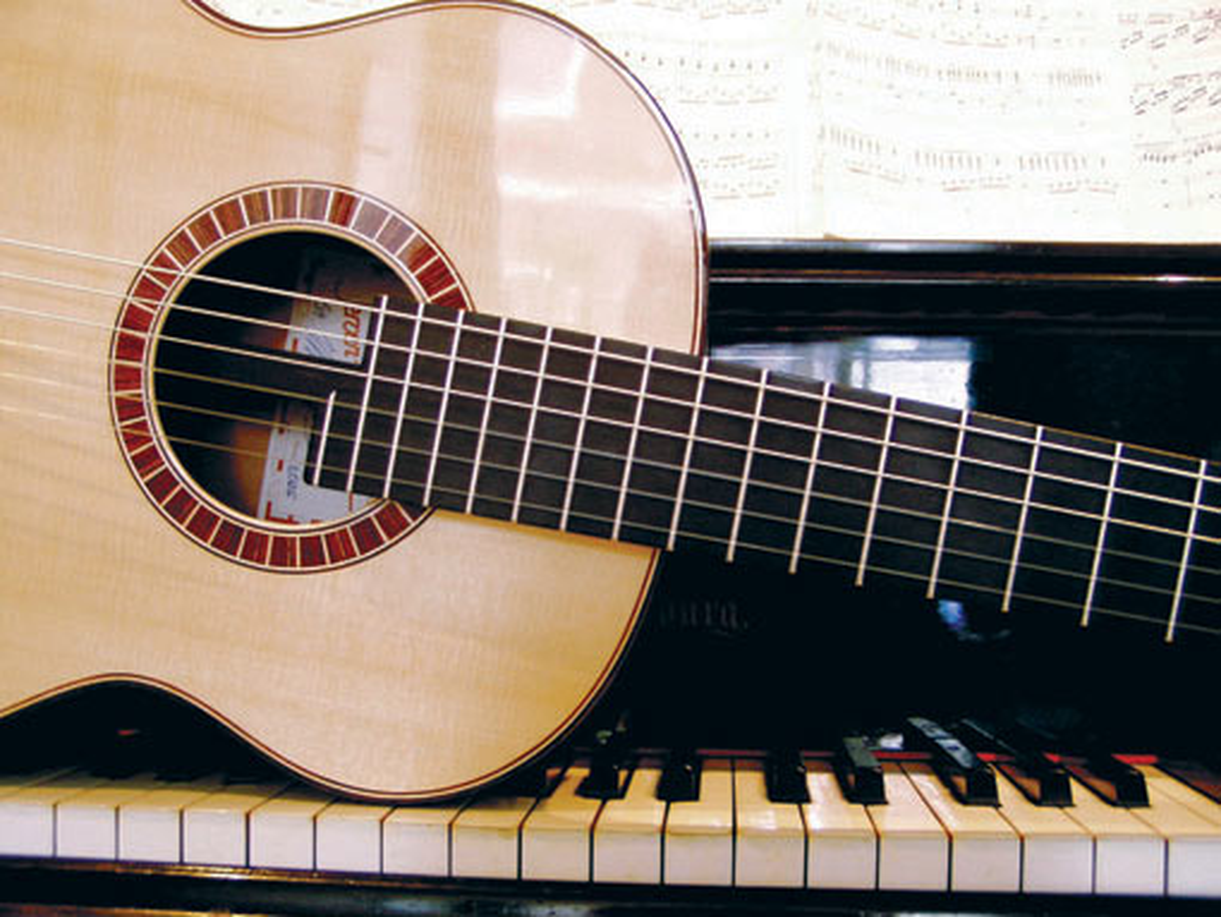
Q: Can you estimate how wide the red and white rosette inlay actually is?
A: 127 mm.
Q: Measure the width of the white piano key at (836, 834) from the image.
A: 22 mm.
Q: How long is the fret at (659, 448), as best you can tell?
A: 65 mm.
Q: Work out how far the red and white rosette inlay is from the camera's viewpoint.
A: 308 mm.
Q: From this vantage point, how far off is the black piano key at (1023, 764)?
A: 302 mm.
